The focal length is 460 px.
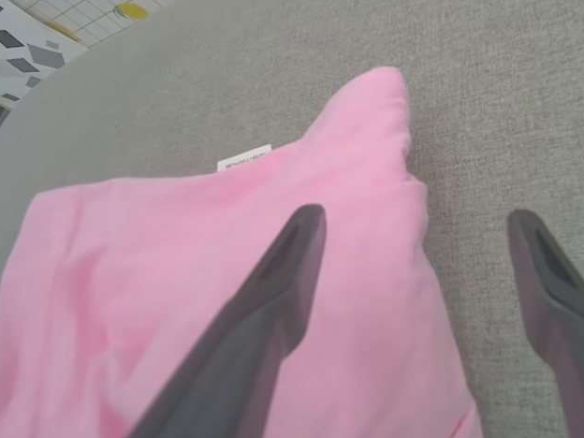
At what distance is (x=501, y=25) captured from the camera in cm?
17.5

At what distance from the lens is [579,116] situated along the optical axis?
0.457 ft

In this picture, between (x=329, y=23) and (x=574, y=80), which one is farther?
(x=329, y=23)

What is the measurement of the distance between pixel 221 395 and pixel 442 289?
101 millimetres

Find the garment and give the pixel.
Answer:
(193,328)

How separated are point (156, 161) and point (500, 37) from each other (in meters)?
0.215

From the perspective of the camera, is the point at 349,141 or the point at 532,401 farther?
the point at 349,141

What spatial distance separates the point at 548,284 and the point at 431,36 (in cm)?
15.8

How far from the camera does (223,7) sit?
0.359m

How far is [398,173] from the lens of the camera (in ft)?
0.483

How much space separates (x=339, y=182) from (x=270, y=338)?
82mm

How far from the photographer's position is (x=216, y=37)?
1.098 feet

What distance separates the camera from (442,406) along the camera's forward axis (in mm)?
129

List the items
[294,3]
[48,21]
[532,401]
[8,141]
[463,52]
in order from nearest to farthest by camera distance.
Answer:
1. [532,401]
2. [463,52]
3. [294,3]
4. [8,141]
5. [48,21]

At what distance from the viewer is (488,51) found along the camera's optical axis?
0.574 feet

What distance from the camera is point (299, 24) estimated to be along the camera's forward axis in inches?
10.82

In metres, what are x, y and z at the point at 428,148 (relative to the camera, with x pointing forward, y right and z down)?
(0.177, 0.054, -0.028)

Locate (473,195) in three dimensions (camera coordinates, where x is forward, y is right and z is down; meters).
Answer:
(0.156, 0.064, -0.008)
